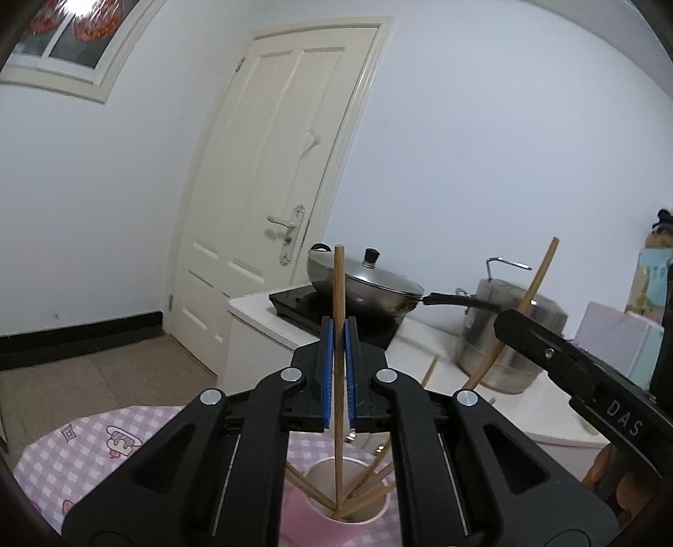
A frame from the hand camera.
Prompt: Which is the more distant of the counter located at (253, 309) and the spot at pixel (165, 419)? Format: JSON
Response: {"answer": "counter located at (253, 309)"}

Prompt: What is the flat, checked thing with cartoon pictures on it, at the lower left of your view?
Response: It looks like a tablecloth covering a table.

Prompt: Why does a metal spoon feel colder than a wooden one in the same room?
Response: Metal conducts heat away from your hand faster than wood does, so it feels colder even at the same temperature.

Prompt: How much more depth does the spot at pixel (168, 109) have than the spot at pixel (383, 332)? (in cm) Format: JSON
Response: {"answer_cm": 44.3}

Prompt: Tell me the distance from the viewpoint to the wok located at (370, 282). (in cm) Format: JSON
Response: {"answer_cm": 53.5}

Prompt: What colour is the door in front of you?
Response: The door is white, with a slightly creamy tint.

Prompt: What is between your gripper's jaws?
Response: A wooden chopstick

